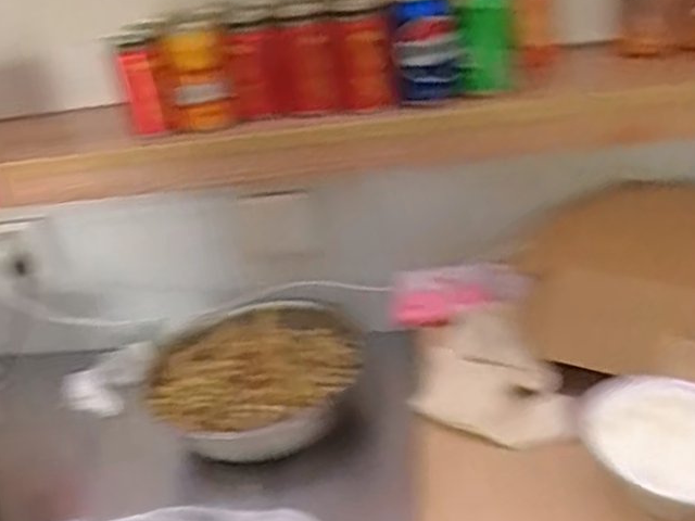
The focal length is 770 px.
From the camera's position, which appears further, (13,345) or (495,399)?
(13,345)

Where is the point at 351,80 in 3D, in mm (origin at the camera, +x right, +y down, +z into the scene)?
(4, -210, 909)

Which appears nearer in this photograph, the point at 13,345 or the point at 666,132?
the point at 666,132

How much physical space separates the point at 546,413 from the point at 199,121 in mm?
516

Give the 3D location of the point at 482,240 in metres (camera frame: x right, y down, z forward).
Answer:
(0.173, -0.026, 0.999)

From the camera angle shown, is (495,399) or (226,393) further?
(226,393)

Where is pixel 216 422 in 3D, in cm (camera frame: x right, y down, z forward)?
(-13.9, 17.3, 81.8)

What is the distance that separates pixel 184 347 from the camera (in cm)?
92.3

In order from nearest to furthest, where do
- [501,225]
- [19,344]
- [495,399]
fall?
[495,399] → [501,225] → [19,344]

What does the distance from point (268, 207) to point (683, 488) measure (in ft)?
2.00

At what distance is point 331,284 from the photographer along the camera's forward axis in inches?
39.43

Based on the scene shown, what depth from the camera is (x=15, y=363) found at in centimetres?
112.1

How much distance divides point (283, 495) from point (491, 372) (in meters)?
0.25

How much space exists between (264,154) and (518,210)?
0.32 m

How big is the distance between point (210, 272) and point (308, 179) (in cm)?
20.8

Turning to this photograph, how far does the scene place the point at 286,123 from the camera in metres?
0.92

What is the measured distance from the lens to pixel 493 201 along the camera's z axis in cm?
96.5

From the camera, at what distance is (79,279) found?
1056 mm

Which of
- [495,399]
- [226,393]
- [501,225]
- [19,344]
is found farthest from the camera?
[19,344]

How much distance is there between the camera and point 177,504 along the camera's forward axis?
2.646 feet

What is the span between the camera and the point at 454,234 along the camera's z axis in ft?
3.29

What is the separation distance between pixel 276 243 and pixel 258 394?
26.7cm

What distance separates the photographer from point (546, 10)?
3.069ft
